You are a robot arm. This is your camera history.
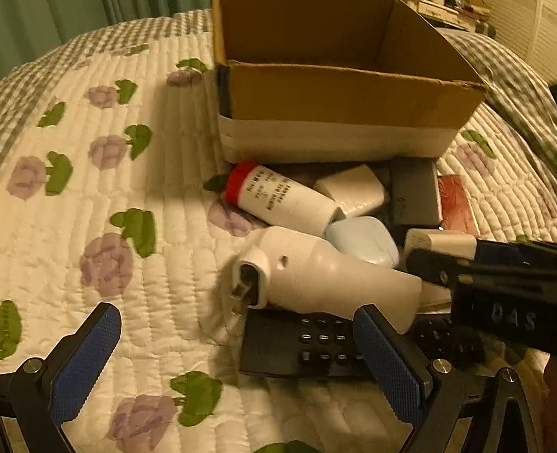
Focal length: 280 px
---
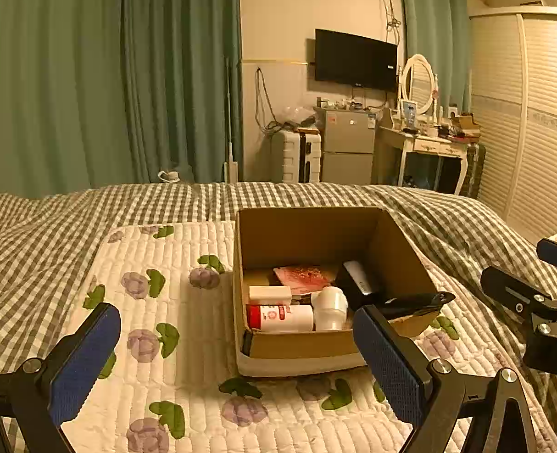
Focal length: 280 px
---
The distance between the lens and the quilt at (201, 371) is 272 millimetres.
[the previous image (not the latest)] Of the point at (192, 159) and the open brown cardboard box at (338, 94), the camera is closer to the open brown cardboard box at (338, 94).
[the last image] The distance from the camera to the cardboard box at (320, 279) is 400 millimetres.
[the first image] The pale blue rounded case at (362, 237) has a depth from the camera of 181 millimetres.
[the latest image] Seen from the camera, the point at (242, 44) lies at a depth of 1827 millimetres.
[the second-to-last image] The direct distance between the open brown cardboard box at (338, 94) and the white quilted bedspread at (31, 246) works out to 225 millimetres.
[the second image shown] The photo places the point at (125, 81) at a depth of 1738 millimetres.
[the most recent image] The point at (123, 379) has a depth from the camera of 228 millimetres.
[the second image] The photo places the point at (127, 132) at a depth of 1917 millimetres.
